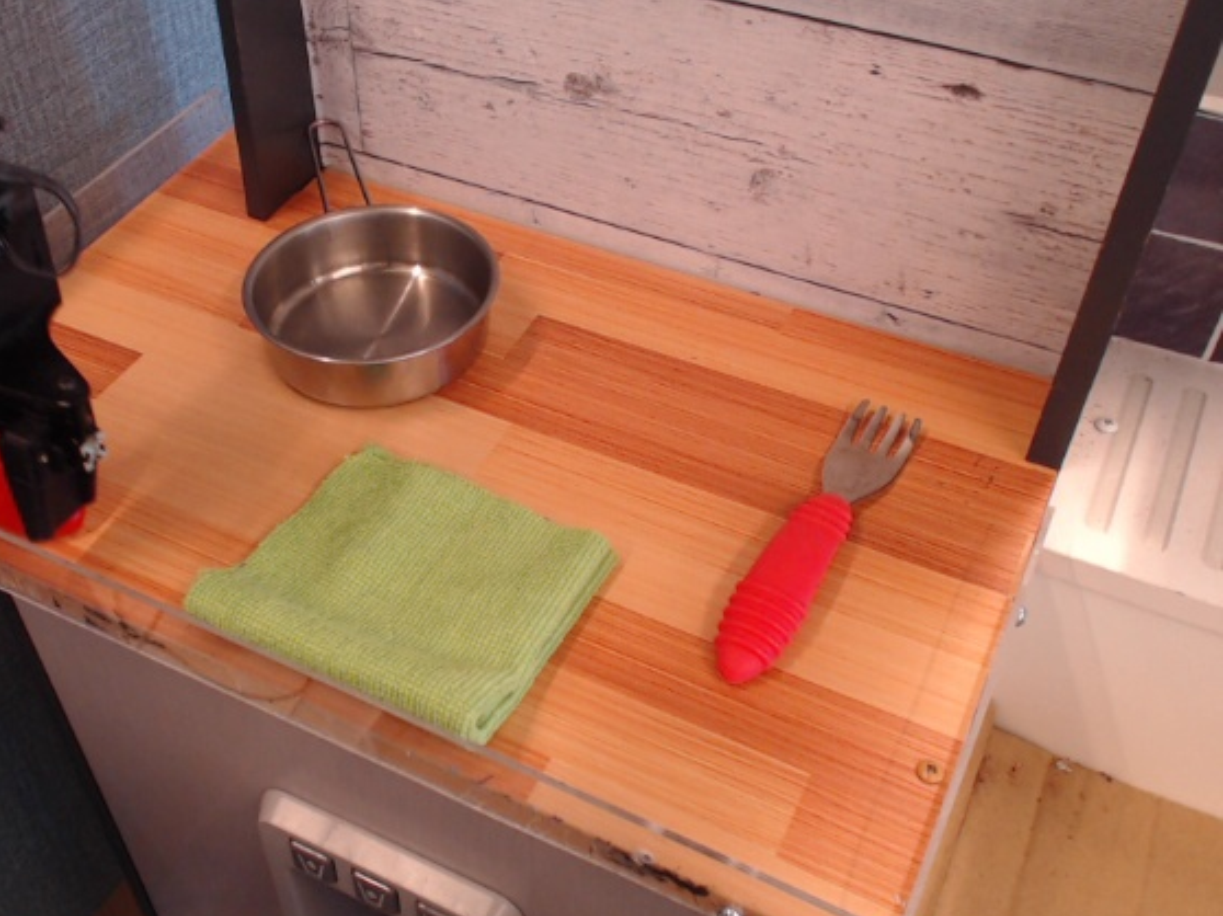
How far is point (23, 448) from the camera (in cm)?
39.8
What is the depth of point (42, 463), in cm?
40.6
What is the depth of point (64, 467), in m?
0.416
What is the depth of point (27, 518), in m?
0.427
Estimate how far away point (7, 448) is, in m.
0.402
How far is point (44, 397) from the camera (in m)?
0.390
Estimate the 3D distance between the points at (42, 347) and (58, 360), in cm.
0.9
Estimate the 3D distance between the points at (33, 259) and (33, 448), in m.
0.059
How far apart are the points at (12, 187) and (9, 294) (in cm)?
3.3
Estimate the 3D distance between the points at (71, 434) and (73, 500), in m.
0.044
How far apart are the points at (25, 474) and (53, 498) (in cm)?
2.5
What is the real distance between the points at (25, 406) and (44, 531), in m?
0.047
